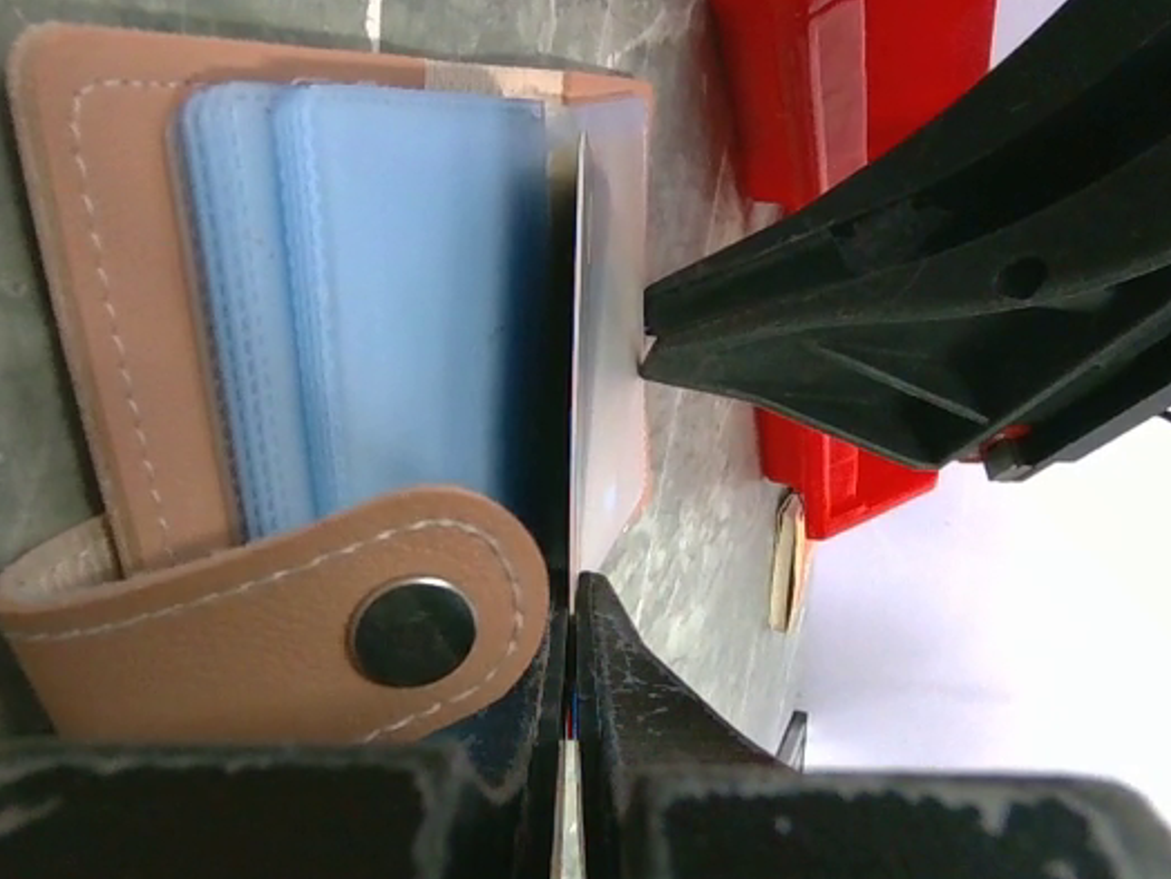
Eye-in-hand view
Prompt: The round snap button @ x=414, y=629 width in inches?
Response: 0.4

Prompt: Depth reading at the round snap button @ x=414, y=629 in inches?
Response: 3.1

